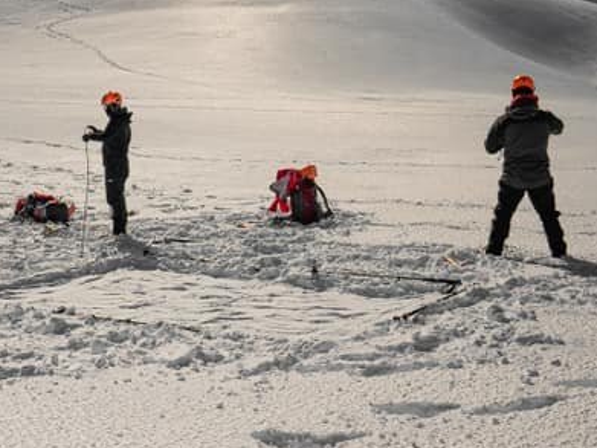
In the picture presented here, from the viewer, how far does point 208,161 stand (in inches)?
696

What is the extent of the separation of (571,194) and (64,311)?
374 inches

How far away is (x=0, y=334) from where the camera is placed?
21.5ft

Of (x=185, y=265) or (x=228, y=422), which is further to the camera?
(x=185, y=265)

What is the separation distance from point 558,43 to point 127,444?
70.6 meters

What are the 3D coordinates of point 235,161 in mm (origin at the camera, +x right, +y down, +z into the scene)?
(-1404, -1399, 17753)

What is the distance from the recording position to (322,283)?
8.25 meters

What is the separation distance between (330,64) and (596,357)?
41902 millimetres

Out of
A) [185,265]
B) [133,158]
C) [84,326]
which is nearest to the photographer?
[84,326]

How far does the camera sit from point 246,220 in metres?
11.4

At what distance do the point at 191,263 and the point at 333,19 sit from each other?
5157 centimetres

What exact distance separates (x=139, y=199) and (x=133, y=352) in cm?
707

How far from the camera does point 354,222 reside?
1148cm

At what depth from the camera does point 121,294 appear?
25.9 ft

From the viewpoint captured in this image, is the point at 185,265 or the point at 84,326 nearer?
the point at 84,326

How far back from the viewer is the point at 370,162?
17.9 metres

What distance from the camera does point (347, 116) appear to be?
2769 centimetres

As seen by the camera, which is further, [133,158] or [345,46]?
[345,46]

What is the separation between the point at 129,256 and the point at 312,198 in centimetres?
294

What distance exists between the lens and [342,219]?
458 inches

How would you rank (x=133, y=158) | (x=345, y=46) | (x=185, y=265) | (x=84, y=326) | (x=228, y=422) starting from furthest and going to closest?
1. (x=345, y=46)
2. (x=133, y=158)
3. (x=185, y=265)
4. (x=84, y=326)
5. (x=228, y=422)

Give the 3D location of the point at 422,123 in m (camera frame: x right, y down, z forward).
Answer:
(3.90, -3.29, 26.37)

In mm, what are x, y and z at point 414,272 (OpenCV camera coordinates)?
(1174, 482, 8712)
